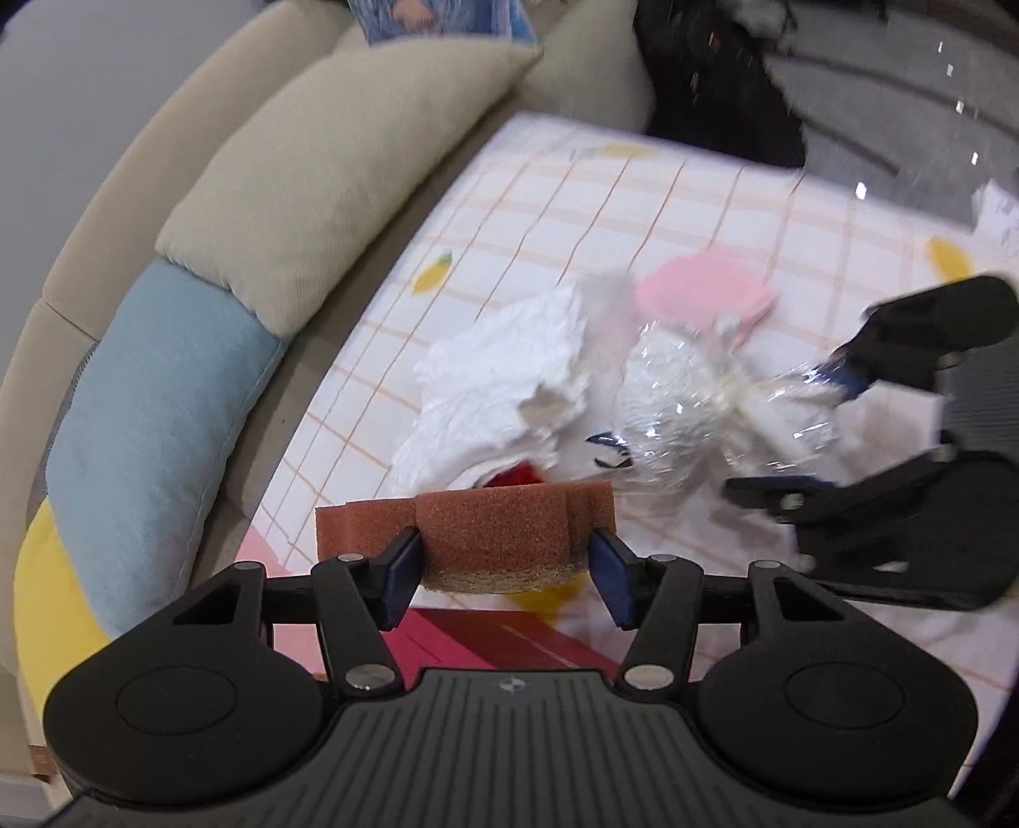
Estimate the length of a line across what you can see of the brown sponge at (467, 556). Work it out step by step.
True span ≈ 3.3 cm
Opposite edges: (462, 489), (471, 593)
Span in the image = √((471 - 462)² + (593 - 489)²) = 104 px
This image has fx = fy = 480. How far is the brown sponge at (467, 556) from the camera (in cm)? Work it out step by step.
Depth = focal length · true span / span in the image = 480 · 3.3 / 104 = 15.2 cm
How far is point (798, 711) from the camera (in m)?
0.05
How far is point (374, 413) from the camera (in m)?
0.37
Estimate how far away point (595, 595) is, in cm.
25.6
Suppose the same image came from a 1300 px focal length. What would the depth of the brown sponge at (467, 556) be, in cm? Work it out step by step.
Depth = focal length · true span / span in the image = 1300 · 3.3 / 104 = 41.2 cm
